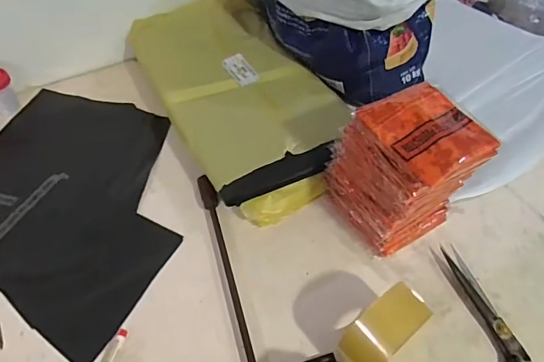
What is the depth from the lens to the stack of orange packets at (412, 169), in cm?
58.4
